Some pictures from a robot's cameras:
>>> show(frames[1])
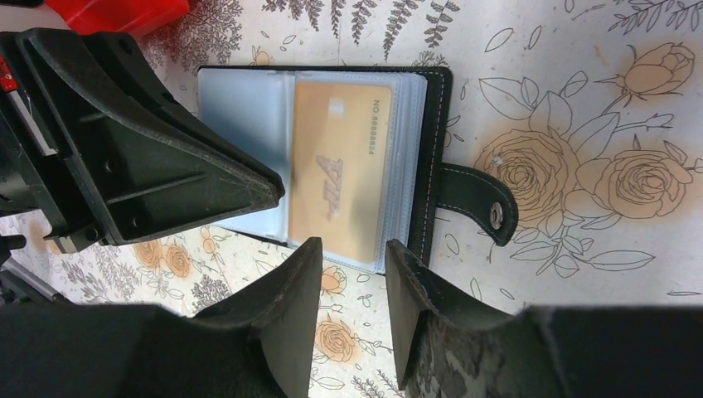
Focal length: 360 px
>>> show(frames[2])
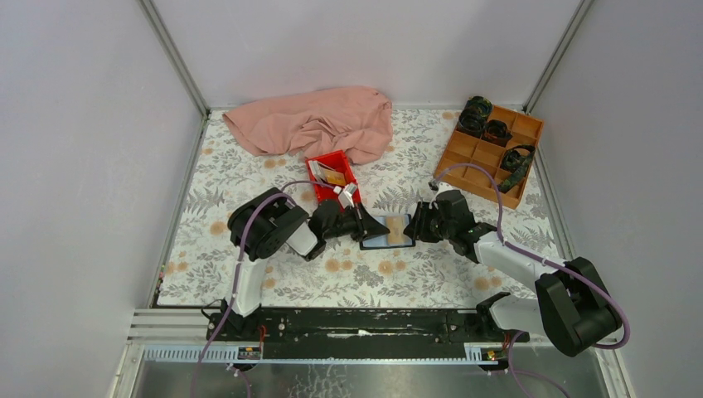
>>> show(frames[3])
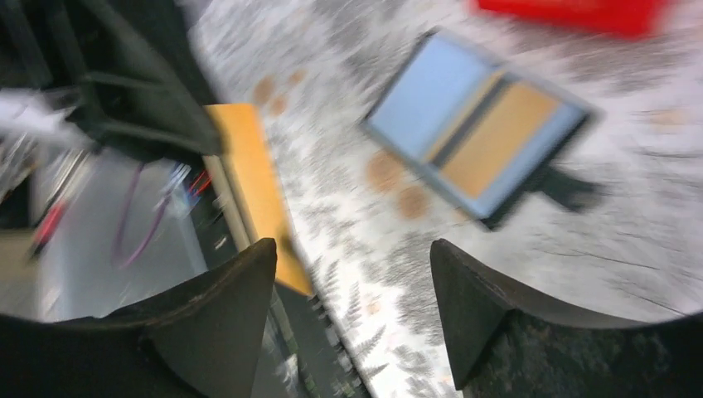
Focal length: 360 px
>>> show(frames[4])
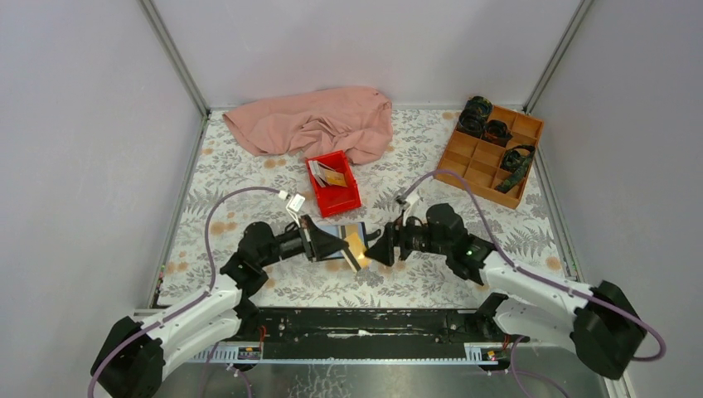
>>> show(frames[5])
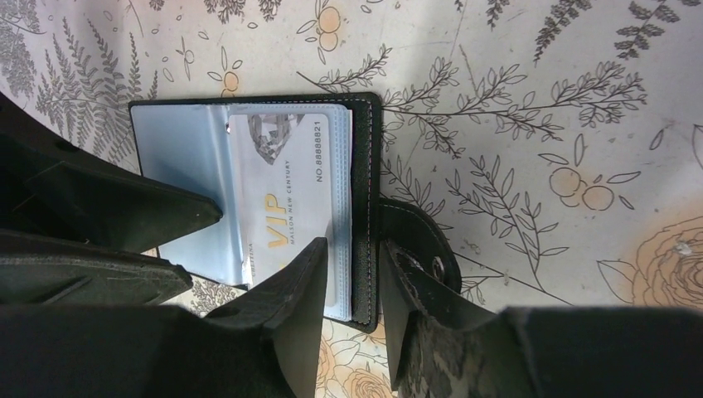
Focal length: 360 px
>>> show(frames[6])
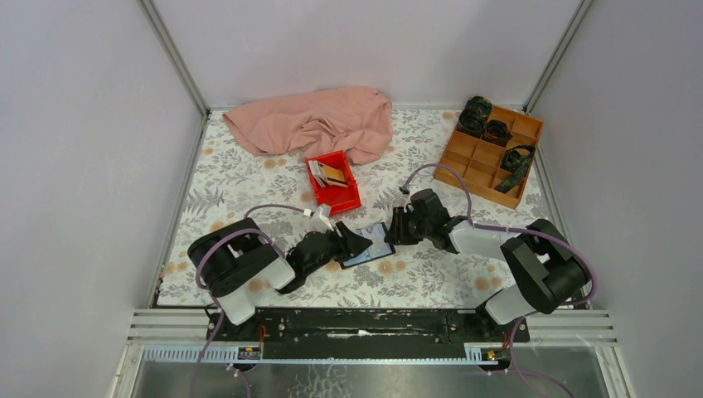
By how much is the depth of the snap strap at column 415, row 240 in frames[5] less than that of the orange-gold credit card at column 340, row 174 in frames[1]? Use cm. 3.9 centimeters.
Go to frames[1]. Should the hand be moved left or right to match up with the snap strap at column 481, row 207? Right.
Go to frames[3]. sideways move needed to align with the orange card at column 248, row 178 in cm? 4.4 centimeters left.
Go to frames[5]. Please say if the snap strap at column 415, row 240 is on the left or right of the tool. Right.
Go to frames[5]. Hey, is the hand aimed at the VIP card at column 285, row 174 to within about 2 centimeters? No.
